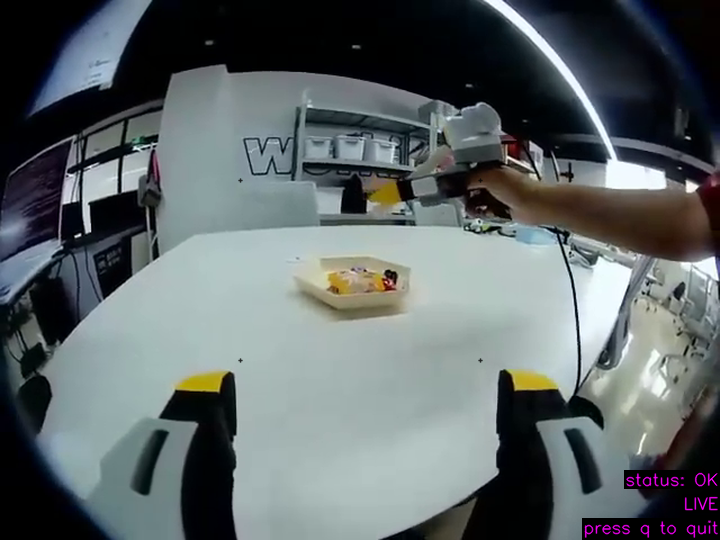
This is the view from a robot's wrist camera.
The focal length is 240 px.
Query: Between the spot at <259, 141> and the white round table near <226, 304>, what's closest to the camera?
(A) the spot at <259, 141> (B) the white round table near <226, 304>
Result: B
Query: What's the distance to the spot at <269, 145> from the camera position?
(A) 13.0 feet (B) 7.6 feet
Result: B
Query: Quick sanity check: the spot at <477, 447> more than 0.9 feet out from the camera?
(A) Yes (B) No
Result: B
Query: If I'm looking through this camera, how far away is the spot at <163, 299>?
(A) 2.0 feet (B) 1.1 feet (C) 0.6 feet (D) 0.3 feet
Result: B
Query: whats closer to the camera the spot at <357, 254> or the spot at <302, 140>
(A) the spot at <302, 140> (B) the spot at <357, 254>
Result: B
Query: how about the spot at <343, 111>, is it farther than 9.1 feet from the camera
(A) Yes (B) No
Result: B
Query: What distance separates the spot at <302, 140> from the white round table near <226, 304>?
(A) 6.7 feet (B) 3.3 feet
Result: A
